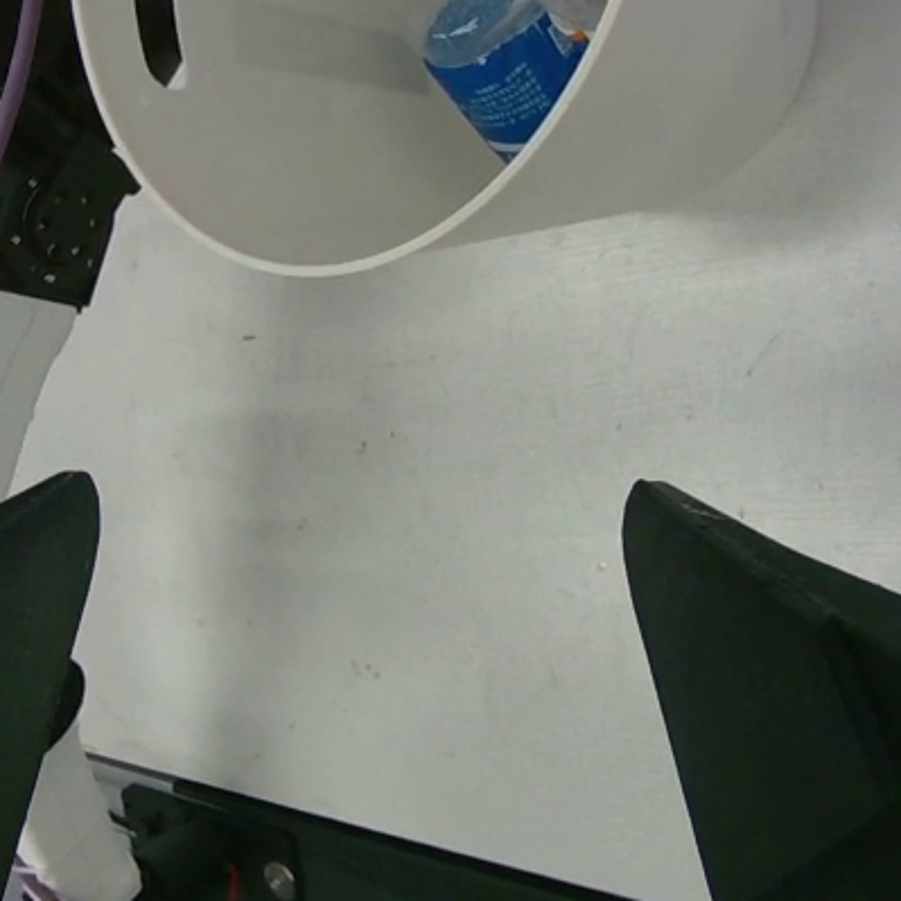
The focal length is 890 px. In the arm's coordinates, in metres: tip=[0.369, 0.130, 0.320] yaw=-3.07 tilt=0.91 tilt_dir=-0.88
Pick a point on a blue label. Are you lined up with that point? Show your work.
Blue label: at (506, 91)
Where the gripper would land if lowered straight down: (787, 328)
Error right in the picture ≈ -0.087 m
Error up in the picture ≈ 0.096 m
Picture right, in the arm's axes = (cos(yaw), sin(yaw)) = (cos(-3.07), sin(-3.07)) = (-0.997, -0.072)
Picture up, in the arm's axes = (-sin(yaw), cos(yaw)) = (0.072, -0.997)
Move = error right × picture right + error up × picture up = -0.087 × (-0.997, -0.072) + 0.096 × (0.072, -0.997) = (0.094, -0.089) m
Goal = tip + move = (0.369, 0.130) + (0.094, -0.089) = (0.463, 0.041) m
Length of the move = √(0.094² + (-0.089)²) = 0.129 m
Lined up (within 0.02 m)? 0.129 ≥ 0.02, so no
